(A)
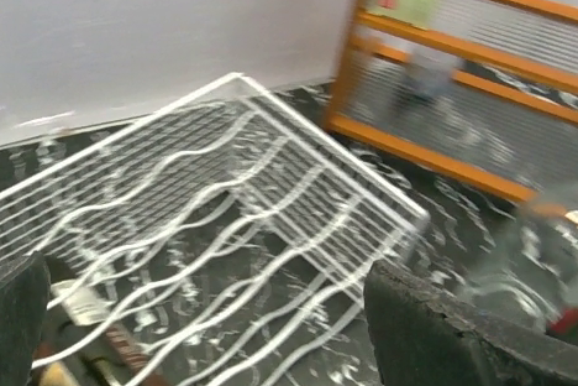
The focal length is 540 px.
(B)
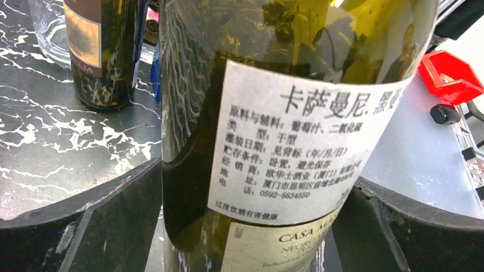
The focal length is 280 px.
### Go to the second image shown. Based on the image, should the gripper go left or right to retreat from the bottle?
right

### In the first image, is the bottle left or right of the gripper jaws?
right

